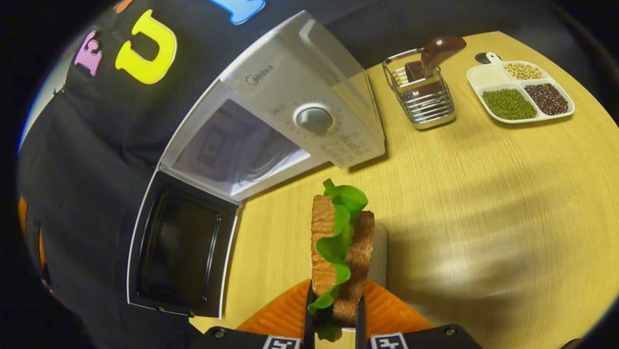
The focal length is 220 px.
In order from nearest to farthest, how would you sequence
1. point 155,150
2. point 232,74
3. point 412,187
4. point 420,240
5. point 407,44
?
1. point 232,74
2. point 420,240
3. point 412,187
4. point 407,44
5. point 155,150

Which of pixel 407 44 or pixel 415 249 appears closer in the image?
pixel 415 249

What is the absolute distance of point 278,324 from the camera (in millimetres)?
76

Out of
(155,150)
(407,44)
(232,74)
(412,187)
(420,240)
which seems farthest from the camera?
(155,150)

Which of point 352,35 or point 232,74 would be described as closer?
point 232,74

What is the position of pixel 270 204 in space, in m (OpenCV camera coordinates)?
(-0.089, 0.075, 0.476)

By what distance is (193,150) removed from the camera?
0.384m

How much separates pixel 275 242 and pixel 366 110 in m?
0.320

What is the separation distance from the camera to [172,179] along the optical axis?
16.83 inches

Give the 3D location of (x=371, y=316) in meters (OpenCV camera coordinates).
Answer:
(0.029, 0.080, 0.080)

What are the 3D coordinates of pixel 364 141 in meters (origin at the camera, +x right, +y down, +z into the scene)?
(0.071, -0.050, 0.272)

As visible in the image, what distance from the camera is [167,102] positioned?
0.588 meters

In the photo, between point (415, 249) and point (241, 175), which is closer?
point (415, 249)

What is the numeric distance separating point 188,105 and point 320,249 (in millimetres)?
744

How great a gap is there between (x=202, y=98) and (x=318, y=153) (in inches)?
8.14

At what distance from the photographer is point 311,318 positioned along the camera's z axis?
3.27 inches

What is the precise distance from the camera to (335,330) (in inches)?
3.66

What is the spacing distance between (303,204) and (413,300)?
268mm

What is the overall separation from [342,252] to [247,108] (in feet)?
0.806

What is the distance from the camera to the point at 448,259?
181 mm

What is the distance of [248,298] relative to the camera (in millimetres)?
386

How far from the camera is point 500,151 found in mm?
186

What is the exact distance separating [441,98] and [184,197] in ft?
1.812
